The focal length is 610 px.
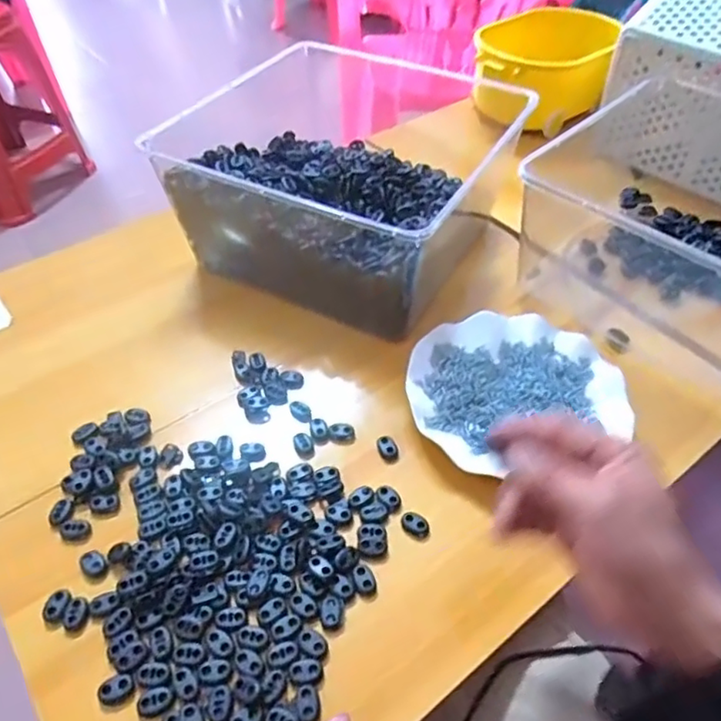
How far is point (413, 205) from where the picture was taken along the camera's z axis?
0.628 meters

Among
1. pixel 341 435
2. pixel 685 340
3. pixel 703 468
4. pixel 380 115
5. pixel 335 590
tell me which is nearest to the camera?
pixel 335 590

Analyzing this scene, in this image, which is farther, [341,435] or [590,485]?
[341,435]

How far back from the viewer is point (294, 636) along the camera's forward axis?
0.400 metres

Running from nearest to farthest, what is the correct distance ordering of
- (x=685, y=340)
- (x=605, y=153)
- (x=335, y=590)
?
(x=335, y=590) → (x=685, y=340) → (x=605, y=153)

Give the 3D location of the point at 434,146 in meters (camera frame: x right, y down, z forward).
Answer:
(0.108, -0.312, 0.884)

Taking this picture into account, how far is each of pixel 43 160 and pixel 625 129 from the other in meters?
1.451

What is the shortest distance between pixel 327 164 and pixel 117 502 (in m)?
0.408

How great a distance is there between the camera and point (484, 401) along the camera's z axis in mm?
523

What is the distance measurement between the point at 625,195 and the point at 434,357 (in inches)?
14.56

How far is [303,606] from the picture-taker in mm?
413

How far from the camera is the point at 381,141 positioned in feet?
2.891

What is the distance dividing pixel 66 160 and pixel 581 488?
1735 millimetres

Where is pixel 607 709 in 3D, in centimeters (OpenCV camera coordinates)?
(13.3, 18.8, 32.7)

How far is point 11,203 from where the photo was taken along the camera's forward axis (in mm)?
1545

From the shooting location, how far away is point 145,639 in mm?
399

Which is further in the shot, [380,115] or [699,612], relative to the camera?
[380,115]

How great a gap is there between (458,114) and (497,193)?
215 mm

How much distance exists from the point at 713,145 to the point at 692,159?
3.2cm

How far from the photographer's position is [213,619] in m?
0.406

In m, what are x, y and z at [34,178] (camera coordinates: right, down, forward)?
(-0.846, -0.472, 1.573)

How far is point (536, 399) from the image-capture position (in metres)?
0.527

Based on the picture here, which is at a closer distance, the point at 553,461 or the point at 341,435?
the point at 553,461
